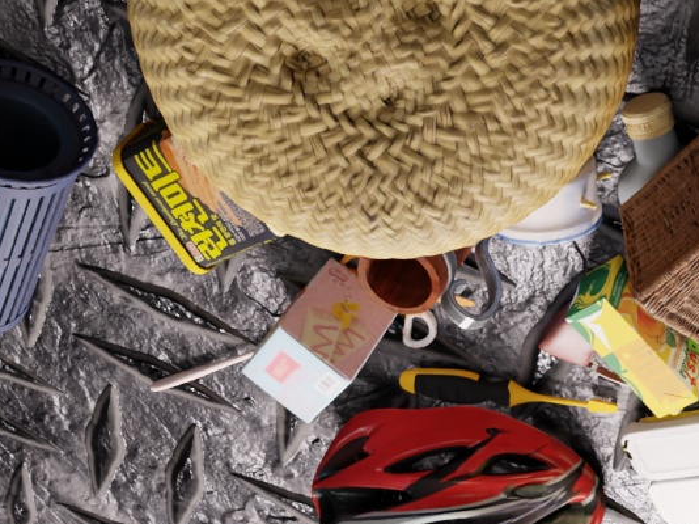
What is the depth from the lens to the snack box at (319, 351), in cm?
104.4
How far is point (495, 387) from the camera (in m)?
1.043
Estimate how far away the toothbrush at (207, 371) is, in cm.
118.7
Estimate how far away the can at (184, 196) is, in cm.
100.1
